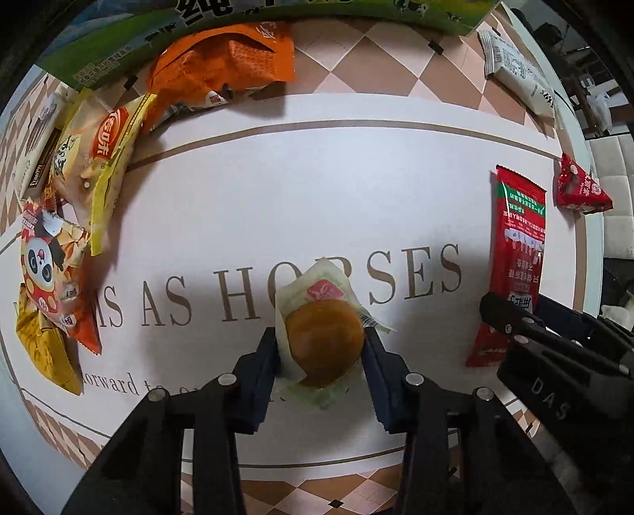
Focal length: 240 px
Operator: Estimate depth: point (319, 285). In millimeters, please.
Robot: Its depth is about 106 mm.
Operator: Let me check the distance from point (264, 208) to point (325, 283). In millimeters, please.
Robot: That's roughly 44 mm.
Operator: Taking depth into account, what's the distance between point (373, 94) and point (308, 463) (millimeters)?
Robot: Somewhere around 225 mm.
Operator: How far is point (325, 283) from where the picture was taken (millimeters)?
Robot: I'd estimate 106 mm.
Operator: I want to know how far point (264, 208) is from the camera. In millimeters, please.
Robot: It's 106 mm away.
